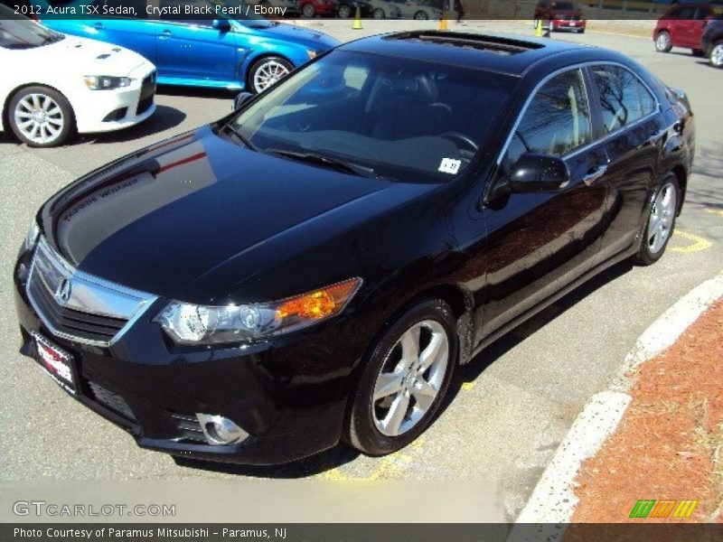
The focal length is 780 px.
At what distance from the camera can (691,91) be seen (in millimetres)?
15672

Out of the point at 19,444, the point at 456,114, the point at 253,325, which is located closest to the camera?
the point at 253,325

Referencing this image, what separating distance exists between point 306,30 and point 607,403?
9.64m

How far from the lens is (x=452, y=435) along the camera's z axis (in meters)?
3.77

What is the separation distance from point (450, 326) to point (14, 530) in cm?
201

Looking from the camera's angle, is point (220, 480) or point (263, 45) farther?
point (263, 45)

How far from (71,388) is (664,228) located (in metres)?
4.56

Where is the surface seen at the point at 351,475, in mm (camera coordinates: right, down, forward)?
(-46, 899, 3443)

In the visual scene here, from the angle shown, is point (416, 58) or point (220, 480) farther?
point (416, 58)

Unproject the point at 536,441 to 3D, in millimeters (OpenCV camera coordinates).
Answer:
(836, 814, 3744)

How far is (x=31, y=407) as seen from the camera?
148 inches

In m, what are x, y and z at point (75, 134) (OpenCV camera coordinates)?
(-3.13, -1.50, 8.56)

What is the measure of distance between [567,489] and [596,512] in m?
0.18

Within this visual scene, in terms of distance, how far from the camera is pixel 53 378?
338 centimetres

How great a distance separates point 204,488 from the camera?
3309 mm

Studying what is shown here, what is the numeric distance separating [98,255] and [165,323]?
533mm

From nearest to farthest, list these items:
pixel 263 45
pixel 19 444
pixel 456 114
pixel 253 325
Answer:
1. pixel 253 325
2. pixel 19 444
3. pixel 456 114
4. pixel 263 45

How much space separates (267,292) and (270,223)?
480mm

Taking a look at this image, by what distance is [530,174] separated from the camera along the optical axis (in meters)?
3.76

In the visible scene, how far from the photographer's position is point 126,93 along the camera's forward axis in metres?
8.47

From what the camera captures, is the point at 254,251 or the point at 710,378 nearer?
the point at 254,251

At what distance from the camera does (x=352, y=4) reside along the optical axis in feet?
110

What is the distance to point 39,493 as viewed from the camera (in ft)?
10.6
